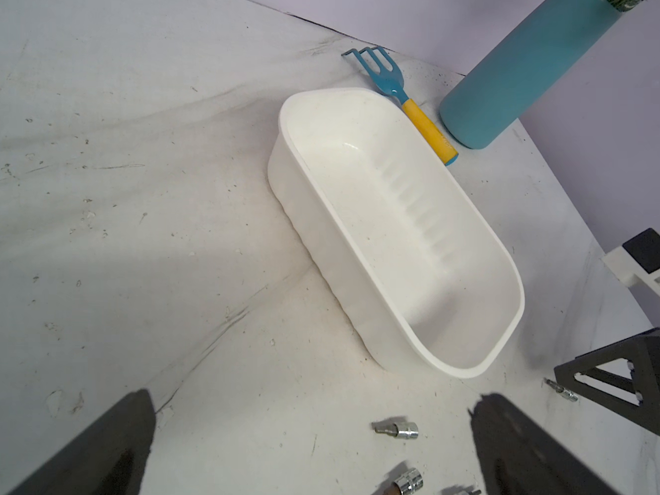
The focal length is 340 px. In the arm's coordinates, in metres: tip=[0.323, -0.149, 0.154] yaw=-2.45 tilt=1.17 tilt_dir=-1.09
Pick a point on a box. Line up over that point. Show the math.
Box: at (314, 238)
Going straight down, the gripper lands at: (214, 456)
Gap right in the image ~ 0.047 m
Gap up in the image ~ 0.135 m
Image right, in the arm's axes = (cos(yaw), sin(yaw)) = (cos(-2.45), sin(-2.45)) = (-0.770, -0.638)
Image up, in the arm's axes = (-sin(yaw), cos(yaw)) = (0.638, -0.770)
Move = gap right * image right + gap up * image up = 0.047 * (-0.770, -0.638) + 0.135 * (0.638, -0.770) = (0.050, -0.134) m
Target = tip + move = (0.323, -0.149) + (0.050, -0.134) = (0.373, -0.283) m
Length of the move = sqrt(0.050**2 + (-0.134)**2) = 0.143 m
Lined up before moving (within 0.02 m)? 0.143 >= 0.02, so no
